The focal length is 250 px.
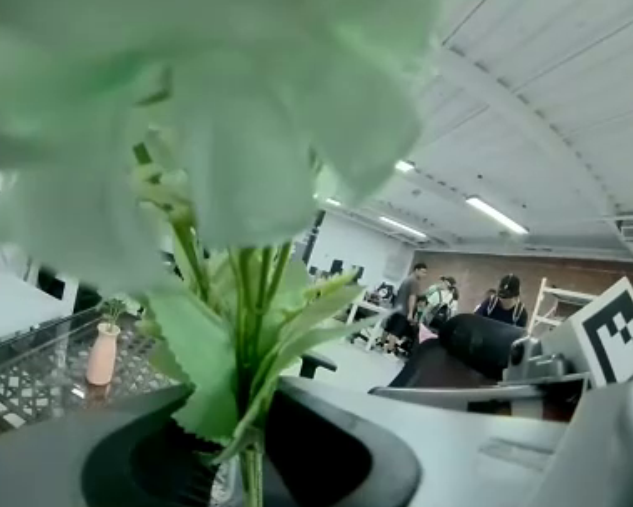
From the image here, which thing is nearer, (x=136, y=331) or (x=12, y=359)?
(x=12, y=359)

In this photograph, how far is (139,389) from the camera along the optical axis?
17.08 inches

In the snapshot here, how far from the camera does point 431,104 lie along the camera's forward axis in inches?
93.87

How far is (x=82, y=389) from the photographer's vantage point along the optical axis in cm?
32.6

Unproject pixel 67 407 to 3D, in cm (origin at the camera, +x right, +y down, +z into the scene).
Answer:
(-42.8, 29.5, 26.5)

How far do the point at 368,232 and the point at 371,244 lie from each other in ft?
0.751

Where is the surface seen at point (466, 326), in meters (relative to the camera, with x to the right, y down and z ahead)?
(0.587, 0.268, 0.949)

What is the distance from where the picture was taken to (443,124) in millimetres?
2643

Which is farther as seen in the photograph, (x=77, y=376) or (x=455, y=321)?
(x=455, y=321)

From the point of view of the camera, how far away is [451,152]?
3098 millimetres

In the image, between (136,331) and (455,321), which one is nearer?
(136,331)

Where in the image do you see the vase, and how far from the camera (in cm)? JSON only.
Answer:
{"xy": [102, 352], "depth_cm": 37.0}

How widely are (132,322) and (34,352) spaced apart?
0.387 m

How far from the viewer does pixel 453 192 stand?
410.4cm

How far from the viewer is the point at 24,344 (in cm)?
30.3

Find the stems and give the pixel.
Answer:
(248, 456)

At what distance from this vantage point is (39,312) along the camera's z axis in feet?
1.540

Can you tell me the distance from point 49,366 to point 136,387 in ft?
0.688

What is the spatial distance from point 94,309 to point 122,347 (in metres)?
0.247

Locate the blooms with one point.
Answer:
[181, 17]
